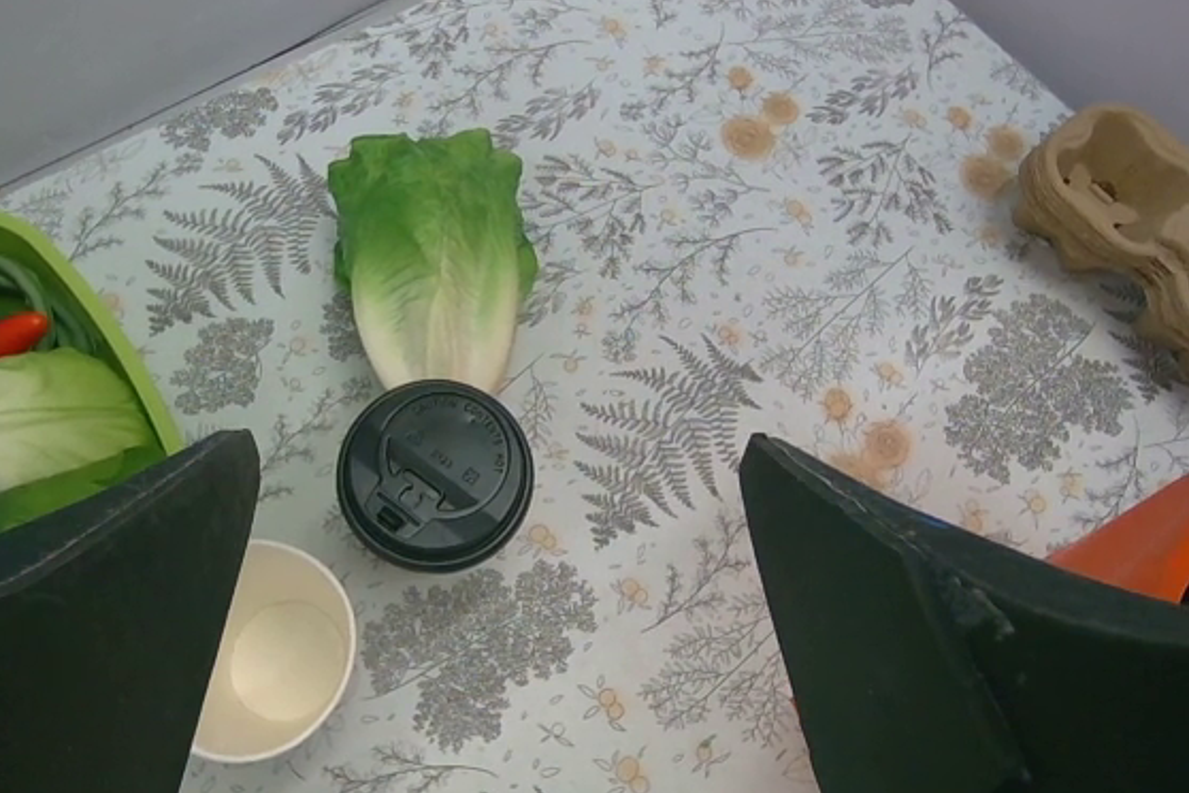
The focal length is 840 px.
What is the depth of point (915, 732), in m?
0.088
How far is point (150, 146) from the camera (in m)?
0.567
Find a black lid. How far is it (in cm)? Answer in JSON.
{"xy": [435, 463], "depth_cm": 37.7}
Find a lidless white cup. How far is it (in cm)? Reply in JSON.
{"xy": [290, 642], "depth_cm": 43.6}
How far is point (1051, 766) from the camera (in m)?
0.066
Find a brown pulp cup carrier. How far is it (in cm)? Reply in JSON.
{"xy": [1113, 190], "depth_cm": 58.6}
